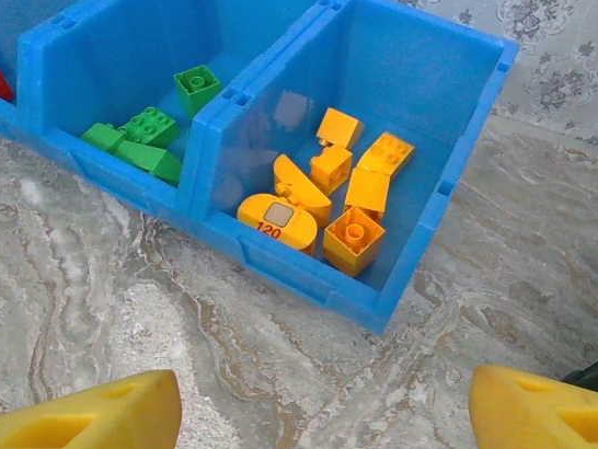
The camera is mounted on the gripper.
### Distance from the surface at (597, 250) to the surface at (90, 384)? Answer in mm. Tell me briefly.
A string stretched from the surface at (90, 384) to the surface at (597, 250) would measure 414 millimeters.

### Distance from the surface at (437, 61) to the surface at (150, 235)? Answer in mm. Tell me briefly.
A string stretched from the surface at (150, 235) to the surface at (437, 61) would measure 284 millimeters.

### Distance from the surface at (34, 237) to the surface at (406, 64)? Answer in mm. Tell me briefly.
A string stretched from the surface at (406, 64) to the surface at (34, 237) would measure 346 millimeters.

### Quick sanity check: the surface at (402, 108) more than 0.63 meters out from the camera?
no

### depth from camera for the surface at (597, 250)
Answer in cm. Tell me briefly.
From the lens, the surface at (597, 250) is about 35.8 centimeters away.

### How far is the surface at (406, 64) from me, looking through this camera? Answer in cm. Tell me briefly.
Measured from the camera, the surface at (406, 64) is 37.9 centimeters away.

